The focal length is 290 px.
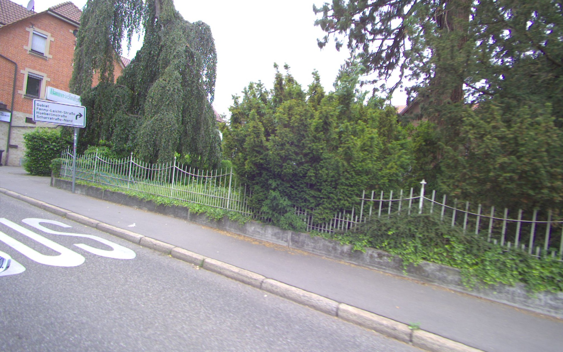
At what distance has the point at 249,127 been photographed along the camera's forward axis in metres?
6.75

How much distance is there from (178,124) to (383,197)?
32.3 feet

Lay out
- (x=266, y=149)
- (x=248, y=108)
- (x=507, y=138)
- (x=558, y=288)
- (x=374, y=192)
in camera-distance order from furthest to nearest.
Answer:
(x=248, y=108), (x=266, y=149), (x=374, y=192), (x=507, y=138), (x=558, y=288)

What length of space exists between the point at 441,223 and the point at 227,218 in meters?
4.66

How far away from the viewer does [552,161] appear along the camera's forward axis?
159 inches

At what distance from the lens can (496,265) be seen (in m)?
4.48

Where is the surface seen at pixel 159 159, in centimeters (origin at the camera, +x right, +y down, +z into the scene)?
(-498, -94, 1167)

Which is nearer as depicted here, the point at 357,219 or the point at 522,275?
the point at 522,275

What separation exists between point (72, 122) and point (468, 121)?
488 inches

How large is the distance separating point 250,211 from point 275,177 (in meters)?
1.37

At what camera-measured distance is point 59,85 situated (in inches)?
870

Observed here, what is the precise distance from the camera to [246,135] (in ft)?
22.0

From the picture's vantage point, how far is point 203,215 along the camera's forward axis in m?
7.62

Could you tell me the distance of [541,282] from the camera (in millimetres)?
4161

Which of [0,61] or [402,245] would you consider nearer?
[402,245]

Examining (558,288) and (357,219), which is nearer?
(558,288)

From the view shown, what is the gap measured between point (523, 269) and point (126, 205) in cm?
1008

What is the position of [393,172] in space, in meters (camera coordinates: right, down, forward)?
(2.07, -0.21, 5.42)

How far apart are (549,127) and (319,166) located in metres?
3.44

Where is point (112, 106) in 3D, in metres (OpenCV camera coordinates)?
(-8.90, -3.92, 15.11)

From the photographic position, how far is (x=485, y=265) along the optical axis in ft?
14.9

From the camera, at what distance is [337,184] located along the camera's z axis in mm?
5958

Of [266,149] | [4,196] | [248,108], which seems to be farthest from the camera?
[4,196]
